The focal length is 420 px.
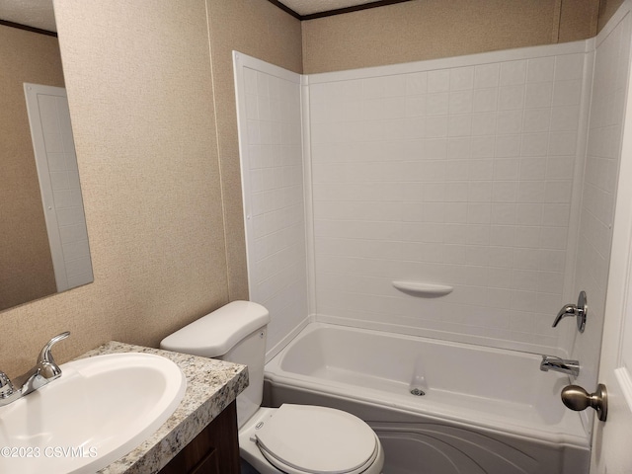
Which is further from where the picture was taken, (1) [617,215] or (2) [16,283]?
(2) [16,283]

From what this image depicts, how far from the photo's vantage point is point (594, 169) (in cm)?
180

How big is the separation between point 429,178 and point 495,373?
3.79 feet

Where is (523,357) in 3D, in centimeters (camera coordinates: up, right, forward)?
(-66, 113, 228)

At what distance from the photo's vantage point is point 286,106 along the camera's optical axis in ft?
7.71

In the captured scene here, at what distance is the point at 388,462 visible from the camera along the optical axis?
2.00 metres

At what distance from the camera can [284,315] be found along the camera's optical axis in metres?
2.46

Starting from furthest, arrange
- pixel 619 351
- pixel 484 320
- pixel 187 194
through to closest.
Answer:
1. pixel 484 320
2. pixel 187 194
3. pixel 619 351

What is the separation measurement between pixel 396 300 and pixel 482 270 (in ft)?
1.76

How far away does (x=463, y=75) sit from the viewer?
2.19 metres

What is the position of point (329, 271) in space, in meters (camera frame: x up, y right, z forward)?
(-0.22, 0.09, 2.72)

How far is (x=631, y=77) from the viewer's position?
2.38ft

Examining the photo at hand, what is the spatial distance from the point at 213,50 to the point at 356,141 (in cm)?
100

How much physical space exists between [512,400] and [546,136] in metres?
1.41

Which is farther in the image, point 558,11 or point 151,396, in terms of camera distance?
point 558,11

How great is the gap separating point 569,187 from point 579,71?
544mm

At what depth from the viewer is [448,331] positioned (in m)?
2.49

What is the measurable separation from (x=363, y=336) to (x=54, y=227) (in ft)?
6.24

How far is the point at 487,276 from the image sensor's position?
2.34 m

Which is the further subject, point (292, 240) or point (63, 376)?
point (292, 240)

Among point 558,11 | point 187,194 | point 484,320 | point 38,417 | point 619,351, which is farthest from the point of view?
point 484,320

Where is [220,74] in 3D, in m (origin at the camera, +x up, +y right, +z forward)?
(0.70, -0.41, 1.81)

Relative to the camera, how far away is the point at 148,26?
145 cm
